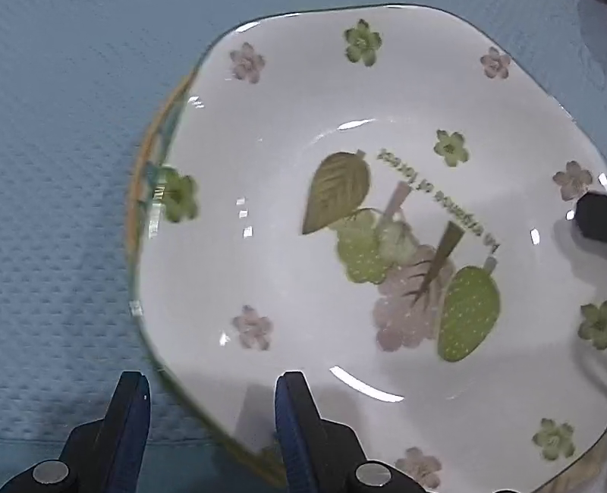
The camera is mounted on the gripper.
Compute the depth of point (53, 472) in camera coordinates. (Unit: inches) Number only.
2.6
Depth to point (176, 189), please. (Unit: inches) Number only.
5.1
distance from point (534, 107) to point (460, 343)? (Unit: inches) Number only.
4.1
please estimate depth for point (427, 11)
(Unit: inches) Number only.
6.9
Point (460, 343) or point (187, 384), which one's closer?
point (187, 384)
